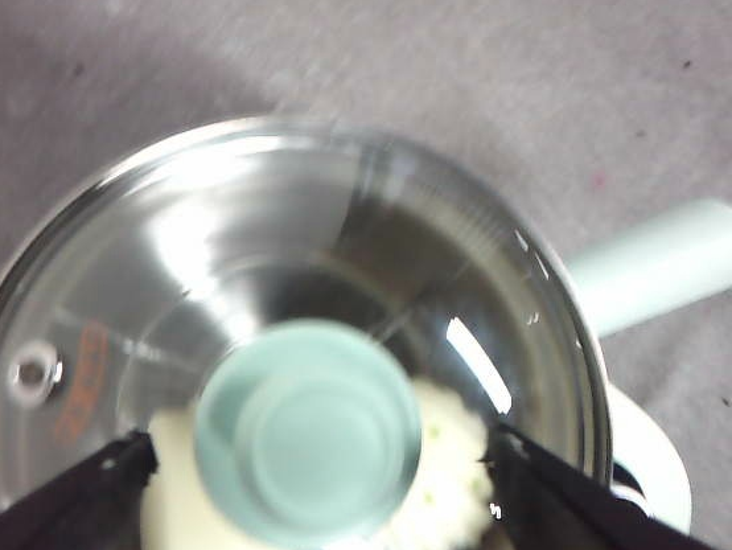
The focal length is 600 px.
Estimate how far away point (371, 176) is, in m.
0.157
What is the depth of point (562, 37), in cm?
32.8
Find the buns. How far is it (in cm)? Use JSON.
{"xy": [448, 475], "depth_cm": 17.3}
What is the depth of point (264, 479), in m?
0.102
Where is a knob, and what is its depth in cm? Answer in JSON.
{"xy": [309, 435], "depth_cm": 10.3}
